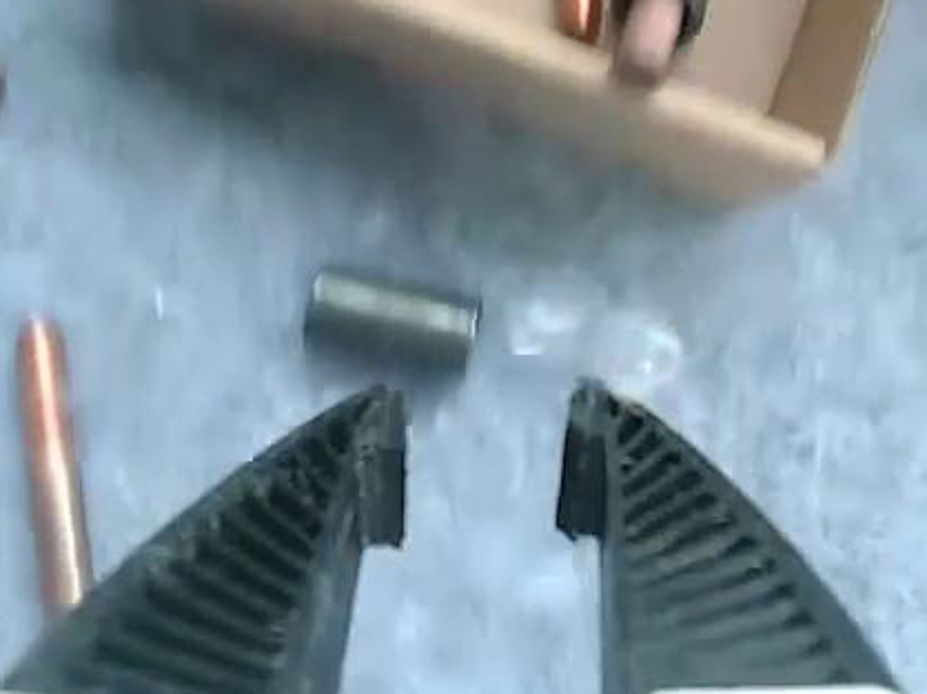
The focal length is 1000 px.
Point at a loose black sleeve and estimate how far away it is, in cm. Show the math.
Position in the image: (395, 320)
Edge pixels: (306, 302), (474, 345)
Size in the image = sqrt((474 - 306)**2 + (345 - 302)**2) = 173 px
Real size ~ 3.5 cm
Distance = focal length * real size / size in the image = 1000 * 3.5 / 173 = 20.2 cm
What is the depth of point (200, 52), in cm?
22.1
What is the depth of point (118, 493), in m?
0.21
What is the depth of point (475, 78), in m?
0.20
